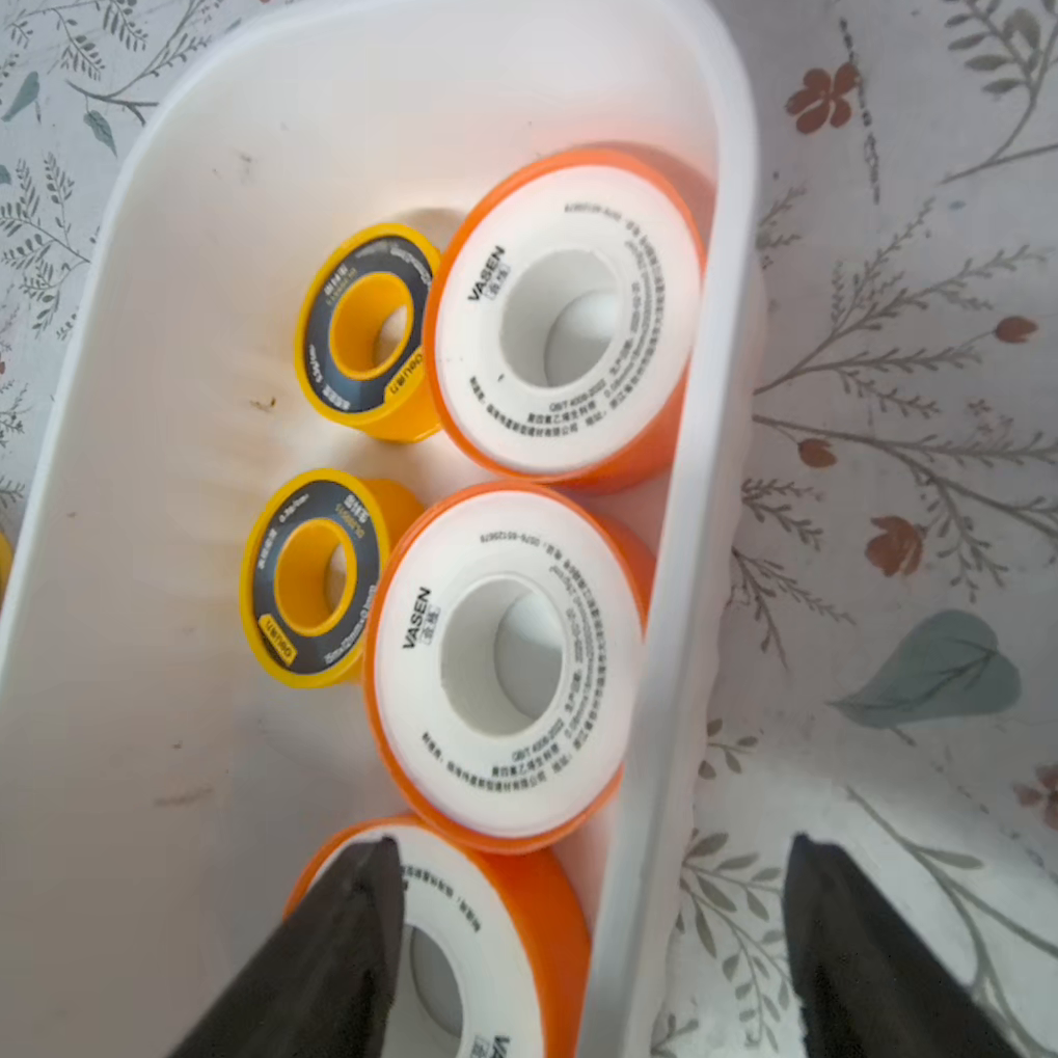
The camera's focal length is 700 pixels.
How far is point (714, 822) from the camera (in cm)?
15.2
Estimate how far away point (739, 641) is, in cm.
15.6
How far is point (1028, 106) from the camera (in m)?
0.148
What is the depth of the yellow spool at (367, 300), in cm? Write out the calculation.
Real size ≈ 5.6 cm
Edge pixels: (366, 433), (368, 228)
Apparent size = √((368 − 366)² + (433 − 228)²) = 205 px
Distance = focal length × real size / apparent size = 700 × 5.6 / 205 = 19.1 cm
